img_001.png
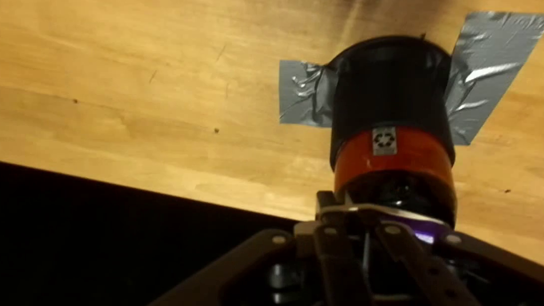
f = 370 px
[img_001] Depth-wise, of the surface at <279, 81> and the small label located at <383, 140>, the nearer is the small label located at <383, 140>.
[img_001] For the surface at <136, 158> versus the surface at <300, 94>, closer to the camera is the surface at <300, 94>.
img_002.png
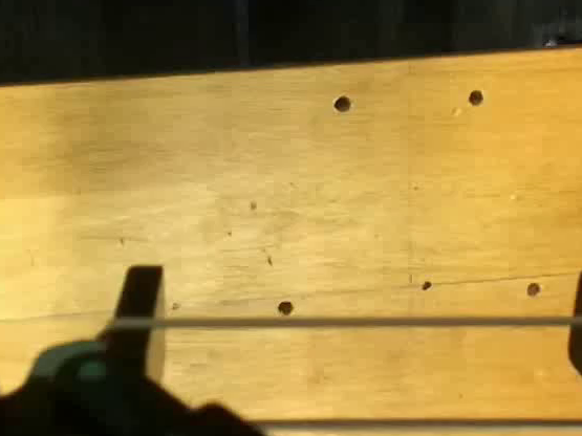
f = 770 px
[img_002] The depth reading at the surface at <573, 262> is forty-seven centimetres.
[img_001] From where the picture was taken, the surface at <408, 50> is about twenty-five centimetres away.
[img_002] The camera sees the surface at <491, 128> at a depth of forty-four centimetres.
